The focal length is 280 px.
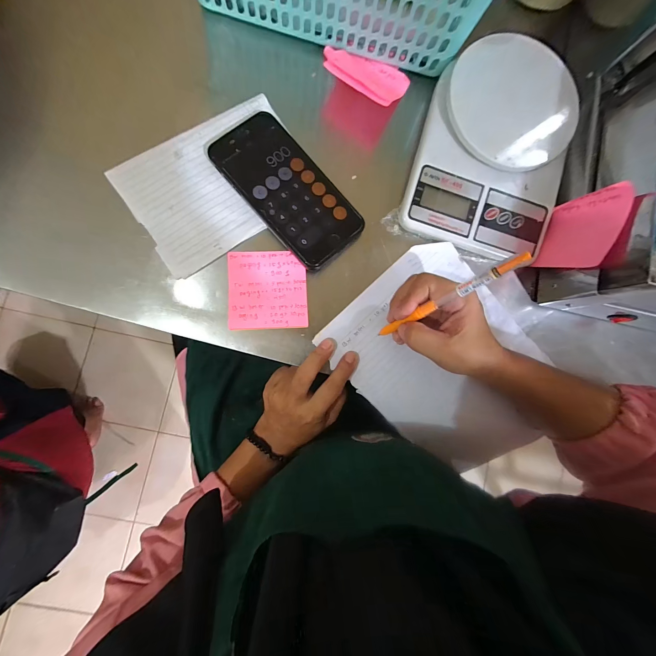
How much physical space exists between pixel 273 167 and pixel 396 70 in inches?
7.11

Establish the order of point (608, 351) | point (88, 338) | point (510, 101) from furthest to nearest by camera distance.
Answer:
point (88, 338)
point (608, 351)
point (510, 101)

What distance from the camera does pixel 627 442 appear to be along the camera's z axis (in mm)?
224

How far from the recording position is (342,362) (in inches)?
10.71

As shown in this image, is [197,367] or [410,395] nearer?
[410,395]

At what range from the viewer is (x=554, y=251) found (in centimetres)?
28.1

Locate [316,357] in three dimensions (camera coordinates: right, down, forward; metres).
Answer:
(-0.011, 0.029, 0.264)

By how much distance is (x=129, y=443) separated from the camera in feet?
3.062

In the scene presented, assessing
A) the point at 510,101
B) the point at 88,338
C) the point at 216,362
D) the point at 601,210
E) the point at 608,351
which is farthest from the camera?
the point at 88,338

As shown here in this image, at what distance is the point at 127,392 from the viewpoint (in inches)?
37.56

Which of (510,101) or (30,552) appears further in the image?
(30,552)

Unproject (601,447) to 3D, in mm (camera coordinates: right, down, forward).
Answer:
(235, 103, 237)

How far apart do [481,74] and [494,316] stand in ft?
0.797

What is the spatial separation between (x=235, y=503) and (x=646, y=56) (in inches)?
23.35

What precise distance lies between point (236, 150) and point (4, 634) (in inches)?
59.38

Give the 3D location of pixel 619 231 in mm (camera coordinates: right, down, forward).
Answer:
(245, -81, 232)

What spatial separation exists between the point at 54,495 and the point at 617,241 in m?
0.963

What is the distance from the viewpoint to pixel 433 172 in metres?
0.279

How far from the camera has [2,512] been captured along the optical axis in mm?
505

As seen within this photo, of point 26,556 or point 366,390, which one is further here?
point 26,556

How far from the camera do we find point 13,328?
907 mm

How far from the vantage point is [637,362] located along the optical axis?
31.2cm

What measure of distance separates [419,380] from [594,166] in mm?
271
